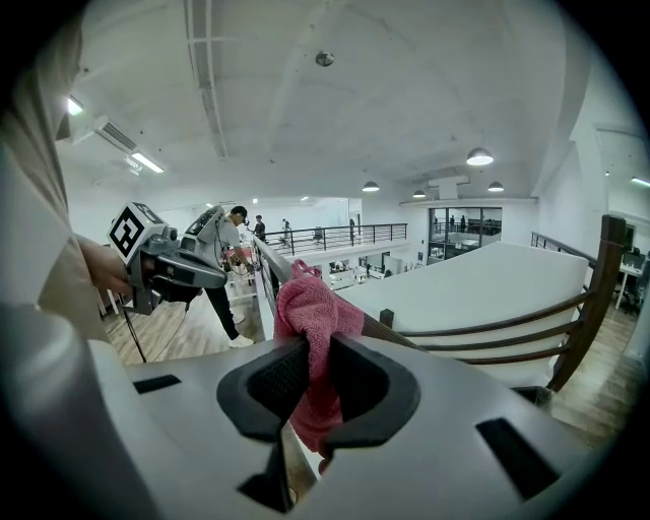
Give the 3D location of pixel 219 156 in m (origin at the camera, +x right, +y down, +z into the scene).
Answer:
(-2.917, -2.886, 3.454)

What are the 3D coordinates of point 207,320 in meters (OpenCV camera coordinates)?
(-1.707, 0.931, 1.900)

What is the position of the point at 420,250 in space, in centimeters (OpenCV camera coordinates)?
(535.7, -41.9, 755.3)

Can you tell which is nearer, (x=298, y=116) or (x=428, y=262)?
(x=298, y=116)

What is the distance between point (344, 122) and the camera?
3097 mm

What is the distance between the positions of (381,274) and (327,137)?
860.3cm

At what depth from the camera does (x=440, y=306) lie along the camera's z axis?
140.7 centimetres

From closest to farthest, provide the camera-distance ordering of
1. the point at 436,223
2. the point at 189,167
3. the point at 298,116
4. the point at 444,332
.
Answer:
the point at 444,332 < the point at 298,116 < the point at 189,167 < the point at 436,223

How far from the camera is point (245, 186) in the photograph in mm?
4311

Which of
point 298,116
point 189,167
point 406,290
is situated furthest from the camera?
point 189,167

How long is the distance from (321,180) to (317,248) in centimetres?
265.6

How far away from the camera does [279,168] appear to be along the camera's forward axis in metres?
4.488

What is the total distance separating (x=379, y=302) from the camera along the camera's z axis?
2307mm

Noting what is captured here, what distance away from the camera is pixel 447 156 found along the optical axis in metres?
3.870

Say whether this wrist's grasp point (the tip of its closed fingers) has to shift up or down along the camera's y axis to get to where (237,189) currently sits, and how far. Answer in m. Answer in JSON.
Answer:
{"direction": "up", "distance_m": 2.200}

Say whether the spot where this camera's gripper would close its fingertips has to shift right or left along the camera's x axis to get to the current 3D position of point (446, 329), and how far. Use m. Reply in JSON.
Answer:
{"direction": "right", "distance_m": 1.354}

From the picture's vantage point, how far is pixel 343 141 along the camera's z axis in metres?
3.876

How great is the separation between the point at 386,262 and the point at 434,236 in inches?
136.79

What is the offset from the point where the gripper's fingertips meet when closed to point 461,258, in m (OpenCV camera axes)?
(1.349, -0.049, 1.085)

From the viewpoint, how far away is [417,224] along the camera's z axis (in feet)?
24.618

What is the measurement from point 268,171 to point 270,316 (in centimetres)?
445.2

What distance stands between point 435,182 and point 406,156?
155.9 centimetres

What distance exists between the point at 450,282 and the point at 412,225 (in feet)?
25.453

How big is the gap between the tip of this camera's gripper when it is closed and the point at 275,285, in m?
0.855

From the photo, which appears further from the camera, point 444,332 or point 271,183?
point 271,183

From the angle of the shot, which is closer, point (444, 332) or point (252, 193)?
point (444, 332)

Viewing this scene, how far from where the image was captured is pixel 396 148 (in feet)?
13.332
